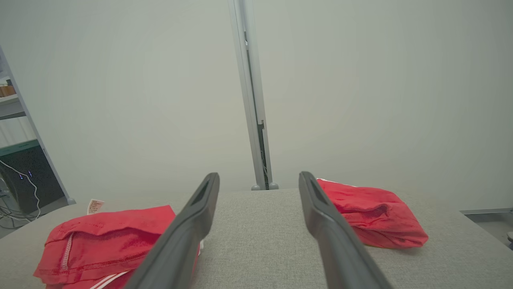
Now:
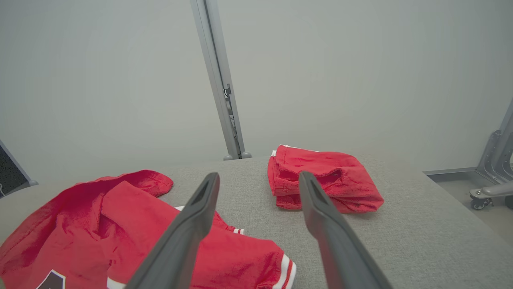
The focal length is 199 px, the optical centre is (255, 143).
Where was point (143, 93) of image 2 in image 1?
[184, 125]
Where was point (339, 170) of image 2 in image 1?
[384, 205]
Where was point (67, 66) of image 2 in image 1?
[121, 99]
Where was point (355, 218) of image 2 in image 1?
[400, 253]
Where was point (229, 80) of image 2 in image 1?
[263, 117]
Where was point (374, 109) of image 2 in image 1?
[402, 146]
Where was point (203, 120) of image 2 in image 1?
[236, 151]
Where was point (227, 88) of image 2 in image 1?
[261, 124]
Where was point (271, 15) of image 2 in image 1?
[303, 61]
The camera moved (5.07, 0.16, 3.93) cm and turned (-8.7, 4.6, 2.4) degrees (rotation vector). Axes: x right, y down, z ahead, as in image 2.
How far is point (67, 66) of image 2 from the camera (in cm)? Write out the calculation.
In image 1: (121, 99)
Lens distortion: too large to triangulate
Estimated depth ≈ 64.4 cm
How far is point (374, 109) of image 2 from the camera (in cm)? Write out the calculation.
In image 1: (402, 146)
Lens distortion: small
Without the rotation = (402, 146) rotated by (8.7, -4.6, -2.4) degrees = (379, 111)
Parallax in x = 379 − 374 = 5 px, too small to triangulate
Estimated depth ≈ 70.2 cm
